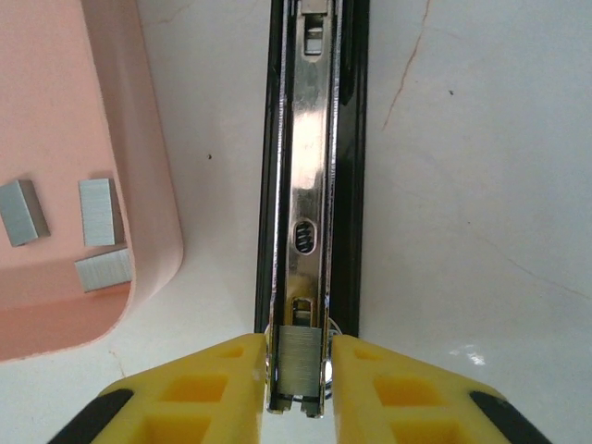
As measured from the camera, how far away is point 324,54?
0.095 meters

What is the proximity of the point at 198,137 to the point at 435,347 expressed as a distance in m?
0.110

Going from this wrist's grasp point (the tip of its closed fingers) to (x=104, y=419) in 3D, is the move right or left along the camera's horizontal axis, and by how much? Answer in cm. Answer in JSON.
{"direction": "left", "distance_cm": 3.1}

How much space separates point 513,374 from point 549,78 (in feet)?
0.316

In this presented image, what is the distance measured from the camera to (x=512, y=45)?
0.113 meters

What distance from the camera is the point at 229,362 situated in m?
0.074

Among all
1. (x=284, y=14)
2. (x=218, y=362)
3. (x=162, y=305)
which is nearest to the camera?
(x=218, y=362)

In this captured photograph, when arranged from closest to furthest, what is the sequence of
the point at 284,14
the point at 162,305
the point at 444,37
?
the point at 284,14 < the point at 444,37 < the point at 162,305

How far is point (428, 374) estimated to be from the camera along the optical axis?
70 mm

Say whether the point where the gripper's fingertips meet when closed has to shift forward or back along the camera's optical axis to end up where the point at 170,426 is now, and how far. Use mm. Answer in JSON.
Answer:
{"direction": "back", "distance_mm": 35}

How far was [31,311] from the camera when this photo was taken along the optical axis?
0.452 ft

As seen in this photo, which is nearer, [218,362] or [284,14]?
[218,362]

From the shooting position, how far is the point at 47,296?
5.59 inches

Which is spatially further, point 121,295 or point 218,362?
point 121,295

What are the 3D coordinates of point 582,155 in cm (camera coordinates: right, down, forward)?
(9.0, -2.1, 11.3)

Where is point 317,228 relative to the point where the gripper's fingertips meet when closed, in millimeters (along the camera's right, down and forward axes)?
(5, -32, 1)

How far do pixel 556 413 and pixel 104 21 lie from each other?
0.180 meters

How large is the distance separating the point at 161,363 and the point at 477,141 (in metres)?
0.138

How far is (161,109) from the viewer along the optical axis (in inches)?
5.13

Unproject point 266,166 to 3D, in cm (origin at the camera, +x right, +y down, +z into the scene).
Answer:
(-0.9, -1.9, 12.5)

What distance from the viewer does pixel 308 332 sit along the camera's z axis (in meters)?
0.094

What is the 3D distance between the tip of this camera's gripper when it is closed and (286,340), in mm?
4

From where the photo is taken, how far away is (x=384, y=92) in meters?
0.119

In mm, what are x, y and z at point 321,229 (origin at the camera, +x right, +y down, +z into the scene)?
(7, 2, 95)

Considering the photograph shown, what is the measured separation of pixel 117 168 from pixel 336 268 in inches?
2.82

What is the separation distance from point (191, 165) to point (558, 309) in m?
0.133
